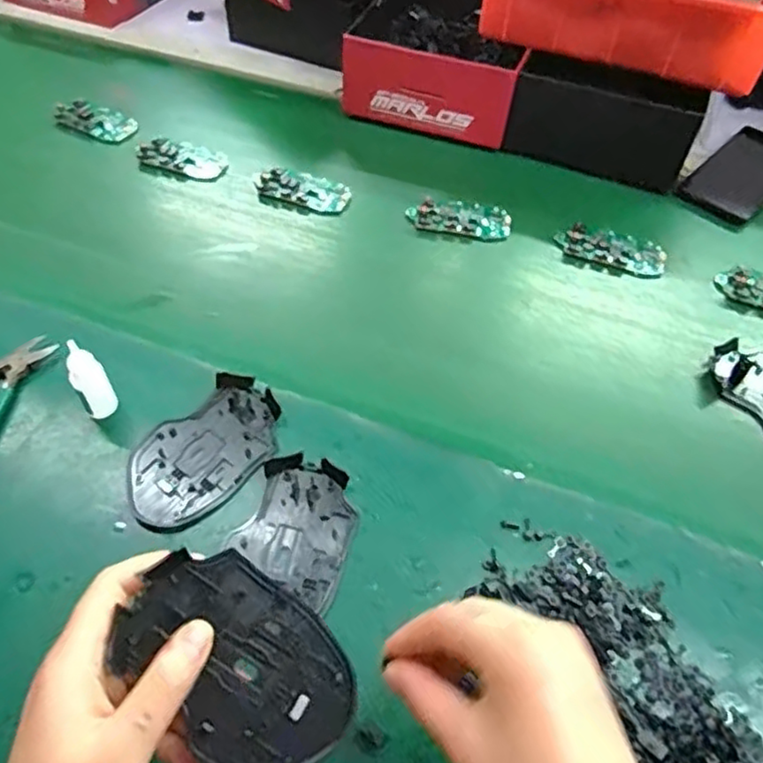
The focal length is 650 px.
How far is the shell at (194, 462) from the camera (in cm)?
45.2
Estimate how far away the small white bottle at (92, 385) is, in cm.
45.0
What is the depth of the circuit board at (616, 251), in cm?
61.1
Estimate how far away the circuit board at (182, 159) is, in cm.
68.5
